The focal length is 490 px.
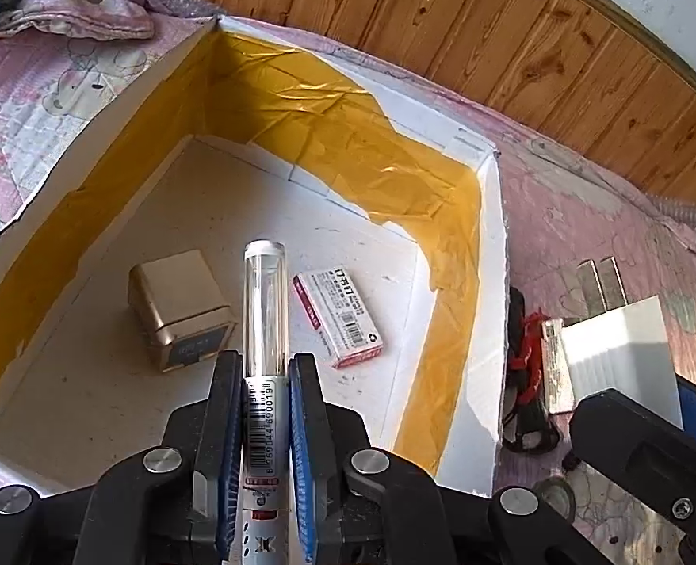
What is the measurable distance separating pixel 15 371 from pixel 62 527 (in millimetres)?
207

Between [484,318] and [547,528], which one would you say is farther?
[484,318]

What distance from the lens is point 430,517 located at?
7.1 cm

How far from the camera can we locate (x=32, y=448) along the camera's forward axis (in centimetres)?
21.4

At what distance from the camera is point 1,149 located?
304mm

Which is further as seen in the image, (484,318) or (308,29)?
(308,29)

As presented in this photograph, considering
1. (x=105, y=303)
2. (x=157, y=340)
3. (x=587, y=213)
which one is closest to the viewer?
(x=157, y=340)

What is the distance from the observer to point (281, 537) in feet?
0.345

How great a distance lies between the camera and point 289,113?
13.68 inches

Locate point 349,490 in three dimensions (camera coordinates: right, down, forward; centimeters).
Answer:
(0.1, 3.7, 8.1)

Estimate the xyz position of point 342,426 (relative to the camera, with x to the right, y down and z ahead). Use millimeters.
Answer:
(0, 29, 97)

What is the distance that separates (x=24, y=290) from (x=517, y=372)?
34.3cm

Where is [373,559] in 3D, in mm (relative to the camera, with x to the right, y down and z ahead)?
(6, 46, 72)

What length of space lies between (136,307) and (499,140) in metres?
0.502

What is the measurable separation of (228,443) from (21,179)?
0.324m

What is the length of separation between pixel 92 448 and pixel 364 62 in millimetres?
496

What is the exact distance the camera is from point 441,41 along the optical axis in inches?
20.94

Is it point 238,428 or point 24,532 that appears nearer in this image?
point 24,532

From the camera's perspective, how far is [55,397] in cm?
23.5

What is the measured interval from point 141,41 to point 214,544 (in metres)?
0.508

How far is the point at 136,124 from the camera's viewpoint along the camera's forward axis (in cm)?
26.0

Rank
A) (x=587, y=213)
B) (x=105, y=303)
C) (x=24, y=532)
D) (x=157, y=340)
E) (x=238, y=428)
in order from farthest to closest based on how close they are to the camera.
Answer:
(x=587, y=213) > (x=105, y=303) > (x=157, y=340) > (x=238, y=428) > (x=24, y=532)

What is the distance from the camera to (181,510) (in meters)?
0.073
